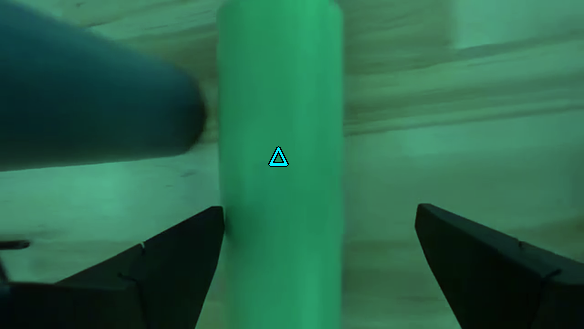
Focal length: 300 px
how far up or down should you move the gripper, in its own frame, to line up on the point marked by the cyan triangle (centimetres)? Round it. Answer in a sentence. On the wrist cam picture, the point marked by the cyan triangle is away from where the fingers aim, vertically, by 2 cm up.
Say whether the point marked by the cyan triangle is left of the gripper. yep
